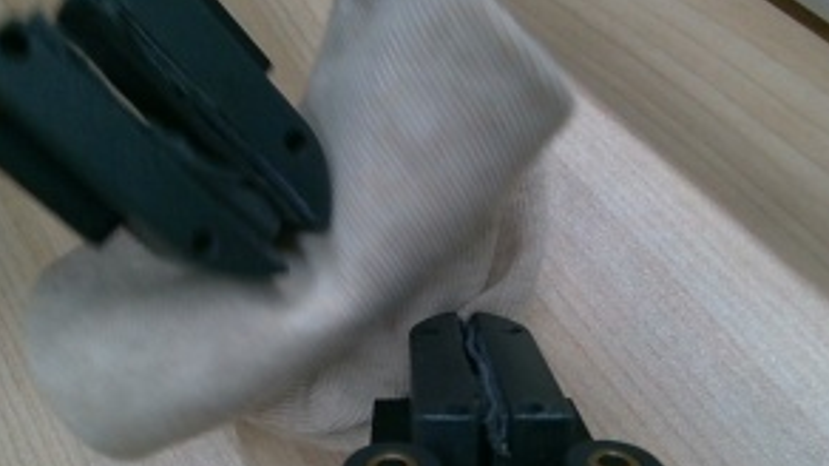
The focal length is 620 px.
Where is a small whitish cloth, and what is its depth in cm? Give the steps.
Pixel: (174, 350)
Opposite edges: (110, 453), (532, 44)
Span in the image = √((532 - 110)² + (453 - 44)²) = 588 px
Actual span ≈ 8.0 cm
Depth = focal length × actual span / span in the image = 620 × 8.0 / 588 = 8.4 cm
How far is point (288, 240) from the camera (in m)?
0.085
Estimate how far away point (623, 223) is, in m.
0.124
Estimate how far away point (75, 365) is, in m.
0.085
